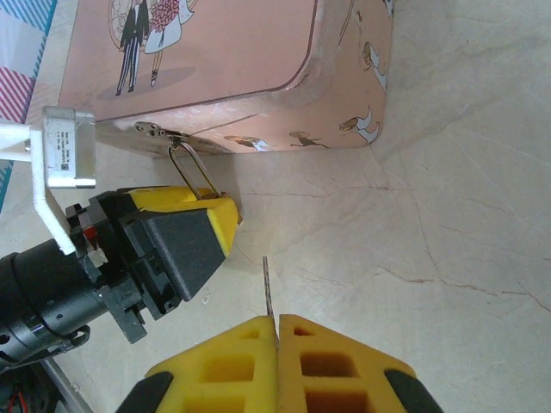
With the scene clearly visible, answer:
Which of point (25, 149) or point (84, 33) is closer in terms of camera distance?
point (25, 149)

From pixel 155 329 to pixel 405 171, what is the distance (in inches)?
9.51

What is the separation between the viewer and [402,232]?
0.186 metres

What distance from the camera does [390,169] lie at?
195 mm

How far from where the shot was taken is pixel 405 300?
0.589 feet

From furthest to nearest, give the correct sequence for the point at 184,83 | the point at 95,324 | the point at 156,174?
the point at 95,324
the point at 156,174
the point at 184,83

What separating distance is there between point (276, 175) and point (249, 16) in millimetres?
108

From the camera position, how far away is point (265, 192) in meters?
0.245

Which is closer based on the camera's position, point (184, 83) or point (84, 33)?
point (184, 83)

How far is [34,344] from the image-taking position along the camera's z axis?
182mm

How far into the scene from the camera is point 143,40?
21.1 centimetres

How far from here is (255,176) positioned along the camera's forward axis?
0.831 feet

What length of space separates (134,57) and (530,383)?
0.272m

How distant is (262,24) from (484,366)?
18.7cm

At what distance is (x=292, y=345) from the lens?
7.3 centimetres

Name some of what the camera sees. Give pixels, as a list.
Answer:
- key [267,284]

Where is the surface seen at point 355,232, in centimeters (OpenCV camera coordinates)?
(5.0, 1.5, 20.1)

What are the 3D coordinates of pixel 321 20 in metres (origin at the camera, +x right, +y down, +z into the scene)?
(0.020, -0.074, 0.133)
